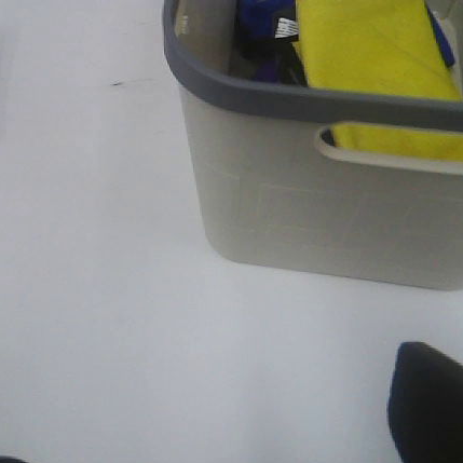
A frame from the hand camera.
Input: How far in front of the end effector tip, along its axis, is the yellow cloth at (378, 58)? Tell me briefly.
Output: 14.3 inches or so.
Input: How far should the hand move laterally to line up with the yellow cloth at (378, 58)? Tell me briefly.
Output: Looks like 6.4 inches to the right.
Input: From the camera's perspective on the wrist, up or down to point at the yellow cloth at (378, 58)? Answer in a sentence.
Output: The gripper should go up.
